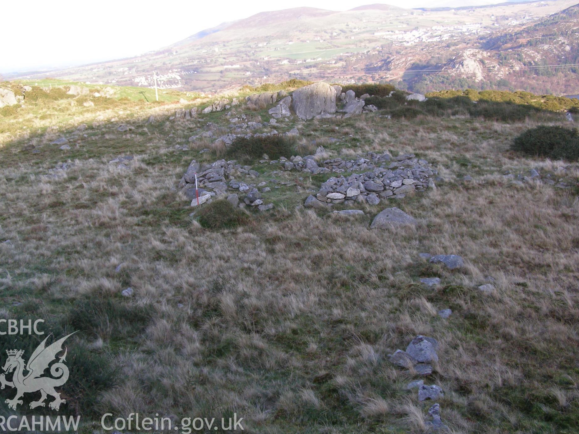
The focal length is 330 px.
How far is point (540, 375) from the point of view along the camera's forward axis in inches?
151

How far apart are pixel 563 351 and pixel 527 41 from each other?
101246 mm

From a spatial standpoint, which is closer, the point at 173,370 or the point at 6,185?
the point at 173,370

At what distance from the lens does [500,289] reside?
5.66 metres

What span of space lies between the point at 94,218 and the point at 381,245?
8.53 metres

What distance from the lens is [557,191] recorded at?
988 centimetres

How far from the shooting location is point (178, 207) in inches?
430

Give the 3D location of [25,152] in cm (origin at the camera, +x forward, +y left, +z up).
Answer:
(1865, 1506, 371)

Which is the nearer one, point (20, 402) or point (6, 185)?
point (20, 402)

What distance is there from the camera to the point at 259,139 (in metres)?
15.3

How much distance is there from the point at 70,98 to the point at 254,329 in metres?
33.5

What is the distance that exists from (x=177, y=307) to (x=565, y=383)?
5535 mm

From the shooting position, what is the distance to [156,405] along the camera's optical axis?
12.0ft

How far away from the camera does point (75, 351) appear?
395 centimetres

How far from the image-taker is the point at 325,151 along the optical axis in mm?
15069

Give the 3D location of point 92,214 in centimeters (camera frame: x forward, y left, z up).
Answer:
(1039, 623, 8)

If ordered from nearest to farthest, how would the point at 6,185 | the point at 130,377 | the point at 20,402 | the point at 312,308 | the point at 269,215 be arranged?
the point at 20,402, the point at 130,377, the point at 312,308, the point at 269,215, the point at 6,185

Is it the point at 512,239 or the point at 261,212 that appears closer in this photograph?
the point at 512,239

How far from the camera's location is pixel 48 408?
3302mm

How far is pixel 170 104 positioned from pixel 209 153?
15.7 metres

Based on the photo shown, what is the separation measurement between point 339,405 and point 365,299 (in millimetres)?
2319

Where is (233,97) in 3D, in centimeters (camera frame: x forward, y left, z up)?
(2605, 446, 946)

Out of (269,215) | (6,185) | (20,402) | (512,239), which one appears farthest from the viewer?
(6,185)
